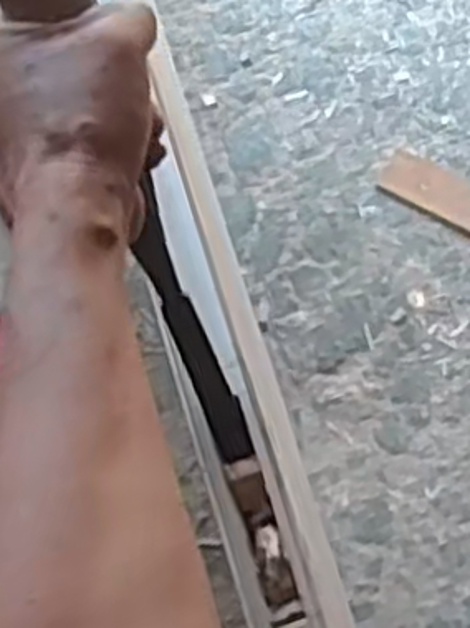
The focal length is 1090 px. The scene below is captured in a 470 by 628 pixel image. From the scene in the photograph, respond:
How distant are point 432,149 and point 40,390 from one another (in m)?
1.059

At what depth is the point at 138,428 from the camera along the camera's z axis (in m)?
0.382

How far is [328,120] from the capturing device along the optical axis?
138.8 centimetres

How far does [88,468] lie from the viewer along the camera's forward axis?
0.356 meters

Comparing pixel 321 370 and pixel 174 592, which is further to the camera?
pixel 321 370

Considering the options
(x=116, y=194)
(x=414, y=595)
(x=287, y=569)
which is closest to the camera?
(x=116, y=194)

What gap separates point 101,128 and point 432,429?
93.5 centimetres

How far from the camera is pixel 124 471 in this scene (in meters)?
0.365

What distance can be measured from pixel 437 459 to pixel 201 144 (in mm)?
481

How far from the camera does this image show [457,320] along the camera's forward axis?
1318 millimetres

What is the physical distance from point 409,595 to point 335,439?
0.637 feet

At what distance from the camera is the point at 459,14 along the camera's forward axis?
1397 millimetres

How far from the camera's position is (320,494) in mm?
1284

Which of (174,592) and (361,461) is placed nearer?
(174,592)

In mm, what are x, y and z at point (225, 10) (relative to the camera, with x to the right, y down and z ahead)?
(-12, -399, 1426)

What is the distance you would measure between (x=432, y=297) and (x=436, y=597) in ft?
1.143

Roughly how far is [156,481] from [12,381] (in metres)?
0.059

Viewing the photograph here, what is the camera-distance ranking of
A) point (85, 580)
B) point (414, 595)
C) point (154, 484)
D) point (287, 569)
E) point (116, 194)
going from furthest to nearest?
point (414, 595), point (287, 569), point (116, 194), point (154, 484), point (85, 580)

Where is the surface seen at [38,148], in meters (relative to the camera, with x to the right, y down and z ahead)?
(-0.075, -0.065, 0.431)

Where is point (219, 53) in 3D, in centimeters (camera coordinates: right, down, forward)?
(-2.0, -33.8, 141.3)

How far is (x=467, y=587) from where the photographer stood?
124.8 centimetres

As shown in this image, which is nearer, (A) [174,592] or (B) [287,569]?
(A) [174,592]

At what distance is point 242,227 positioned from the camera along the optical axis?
1363mm
